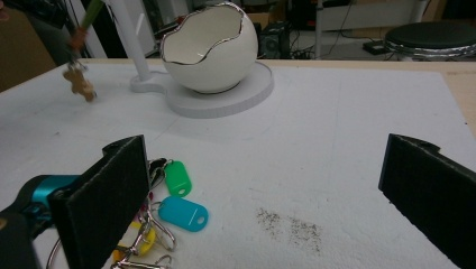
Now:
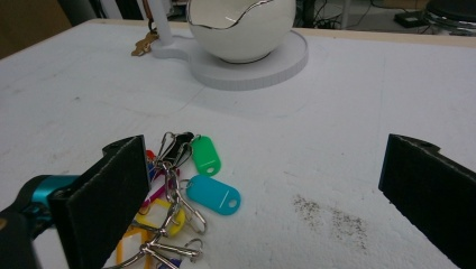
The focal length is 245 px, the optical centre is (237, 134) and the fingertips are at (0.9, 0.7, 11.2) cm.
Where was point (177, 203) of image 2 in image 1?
[147, 222]
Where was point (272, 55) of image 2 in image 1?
[240, 85]
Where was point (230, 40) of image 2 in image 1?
[200, 74]
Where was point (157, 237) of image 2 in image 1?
[128, 255]
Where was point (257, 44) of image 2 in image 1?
[225, 75]
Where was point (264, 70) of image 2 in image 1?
[233, 98]
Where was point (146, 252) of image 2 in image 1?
out of view
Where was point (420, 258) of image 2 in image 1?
[366, 254]
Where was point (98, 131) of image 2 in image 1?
[75, 163]
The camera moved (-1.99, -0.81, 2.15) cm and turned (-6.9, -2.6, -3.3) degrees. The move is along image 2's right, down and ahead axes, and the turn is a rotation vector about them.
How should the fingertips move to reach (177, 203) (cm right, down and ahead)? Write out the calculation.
In image 1: (147, 222)
Lens distortion: small, but the point shifts too little to triangulate reliably
Depth by eye: about 17.7 cm
Right of the camera = (x - centre x) * depth / focal length = (177 - 237) * 17.7 / 245 = -4.3 cm
Down from the camera = (y - centre y) * depth / focal length = (203 - 134) * 17.7 / 245 = 5.0 cm
From the fingertips = (right, down, depth) - fingertips = (-4.3, 5.0, 17.7) - (0.9, 0.7, 11.2) = (-5.2, 4.3, 6.5) cm
Between the fingers? no
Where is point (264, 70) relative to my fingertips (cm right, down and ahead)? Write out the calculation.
In image 1: (233, 98)
Lens distortion: small
Corrected for the turn = (233, 98) rotated by (6.9, 2.6, 3.3) degrees = (247, 67)
Shift in x = 247 - 264 = -17 px
Pixels from centre = 247 - 237 = 10 px
Depth = (focal length * move right - pixels from centre * move ahead) / shift = (245 * (-1.99) - 10 * 2.15) / (-17) = (-487.55 - 21.5) / (-17) = -509.05 / (-17) = 29.9 cm
Right of the camera = (x - centre x) * depth / focal length = (264 - 237) * 29.9 / 245 = 3.3 cm
Down from the camera = (y - centre y) * depth / focal length = (70 - 134) * 29.9 / 245 = -7.8 cm
From the fingertips = (right, down, depth) - fingertips = (3.3, -7.8, 29.9) - (0.9, 0.7, 11.2) = (2.4, -8.5, 18.7) cm
Between the fingers? no
